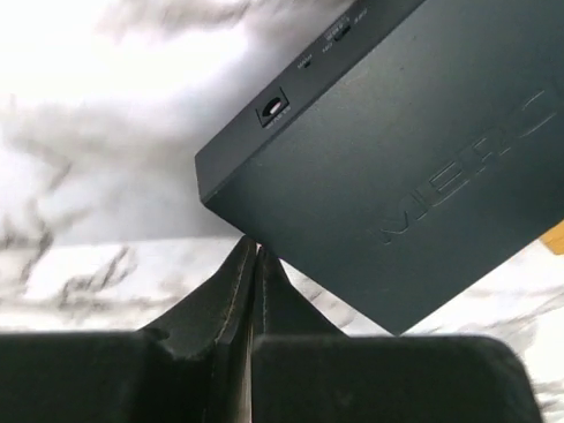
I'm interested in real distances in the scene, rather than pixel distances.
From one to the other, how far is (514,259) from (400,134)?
0.404 ft

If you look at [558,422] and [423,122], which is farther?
[558,422]

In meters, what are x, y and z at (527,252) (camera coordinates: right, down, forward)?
(0.109, 0.018, 0.201)

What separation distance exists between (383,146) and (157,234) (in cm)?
8.0

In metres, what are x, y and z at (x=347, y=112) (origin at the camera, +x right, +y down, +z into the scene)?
(0.016, -0.023, 0.106)

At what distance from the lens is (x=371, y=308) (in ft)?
0.514

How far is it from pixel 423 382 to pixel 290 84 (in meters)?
0.095

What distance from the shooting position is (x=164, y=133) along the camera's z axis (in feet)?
0.425

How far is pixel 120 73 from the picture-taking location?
11.7 cm

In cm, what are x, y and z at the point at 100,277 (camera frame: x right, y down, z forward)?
(-6.3, 2.3, 15.7)

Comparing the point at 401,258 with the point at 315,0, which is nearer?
the point at 315,0

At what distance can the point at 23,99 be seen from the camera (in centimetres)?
11.5

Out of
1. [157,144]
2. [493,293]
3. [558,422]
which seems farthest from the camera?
[558,422]

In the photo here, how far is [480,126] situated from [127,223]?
0.358ft

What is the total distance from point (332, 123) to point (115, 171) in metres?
0.067

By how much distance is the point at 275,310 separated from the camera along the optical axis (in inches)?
3.52

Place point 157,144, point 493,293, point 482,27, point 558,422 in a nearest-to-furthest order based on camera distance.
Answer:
point 482,27, point 157,144, point 493,293, point 558,422

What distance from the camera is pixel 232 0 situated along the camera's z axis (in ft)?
0.367

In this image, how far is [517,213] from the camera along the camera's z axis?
143 millimetres

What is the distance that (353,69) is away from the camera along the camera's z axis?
10.0cm

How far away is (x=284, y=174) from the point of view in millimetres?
114

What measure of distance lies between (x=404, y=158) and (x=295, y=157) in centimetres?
3.0
